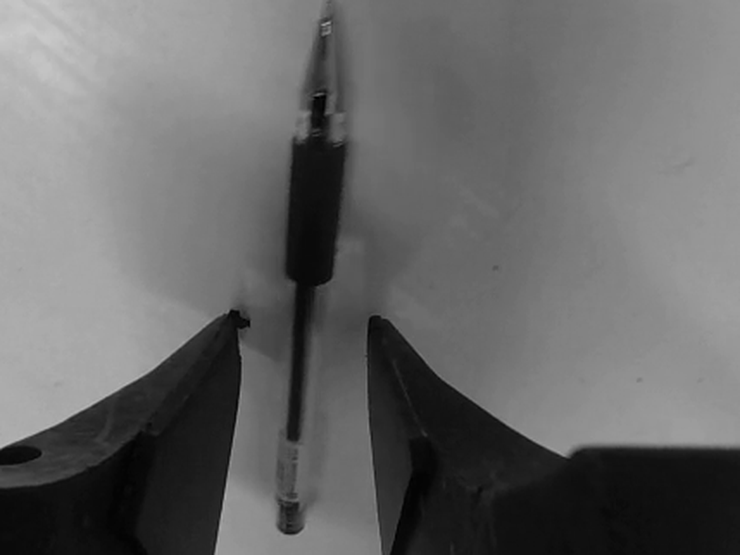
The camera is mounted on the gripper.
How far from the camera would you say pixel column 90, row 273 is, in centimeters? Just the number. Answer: 13.9
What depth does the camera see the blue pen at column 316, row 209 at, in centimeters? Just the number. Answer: 12.8
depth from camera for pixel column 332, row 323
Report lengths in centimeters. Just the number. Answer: 15.1
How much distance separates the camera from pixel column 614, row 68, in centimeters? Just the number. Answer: 12.1
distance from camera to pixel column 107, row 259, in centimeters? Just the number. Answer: 13.8
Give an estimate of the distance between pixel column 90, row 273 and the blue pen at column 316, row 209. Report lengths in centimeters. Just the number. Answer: 5.1
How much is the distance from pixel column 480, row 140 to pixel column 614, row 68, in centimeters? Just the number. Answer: 2.6
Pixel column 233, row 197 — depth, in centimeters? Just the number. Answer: 13.1
